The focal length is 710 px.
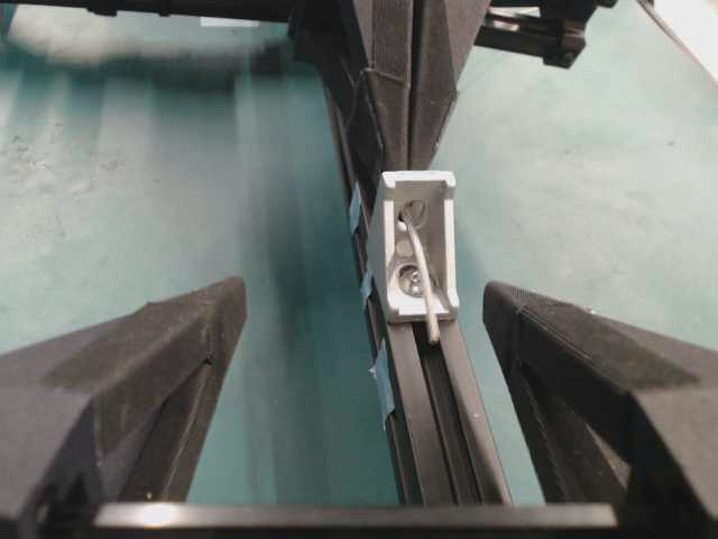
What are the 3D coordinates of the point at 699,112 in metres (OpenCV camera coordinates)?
(0.171, -0.074, 0.346)

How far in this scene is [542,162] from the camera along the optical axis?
30.1cm

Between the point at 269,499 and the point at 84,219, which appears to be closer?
the point at 269,499

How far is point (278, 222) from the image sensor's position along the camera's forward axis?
0.256 metres

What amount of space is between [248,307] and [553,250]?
0.377ft

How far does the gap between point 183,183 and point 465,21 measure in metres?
0.126

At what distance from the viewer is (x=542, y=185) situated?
29.0 cm

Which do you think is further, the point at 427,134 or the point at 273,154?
the point at 273,154

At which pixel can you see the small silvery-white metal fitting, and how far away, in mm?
(417, 246), 188 mm

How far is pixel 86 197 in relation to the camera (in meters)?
0.253

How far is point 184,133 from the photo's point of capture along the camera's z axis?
286 mm

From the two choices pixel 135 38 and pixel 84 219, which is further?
pixel 135 38

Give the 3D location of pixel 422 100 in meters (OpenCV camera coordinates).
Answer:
(0.019, -0.042, 0.183)

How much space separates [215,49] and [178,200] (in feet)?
0.354

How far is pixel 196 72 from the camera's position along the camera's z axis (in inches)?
12.53

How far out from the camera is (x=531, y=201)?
0.926 feet

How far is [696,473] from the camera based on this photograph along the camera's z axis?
0.088 metres

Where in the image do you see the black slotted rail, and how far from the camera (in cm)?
[432,416], 16.7 cm

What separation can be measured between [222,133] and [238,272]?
0.077 m
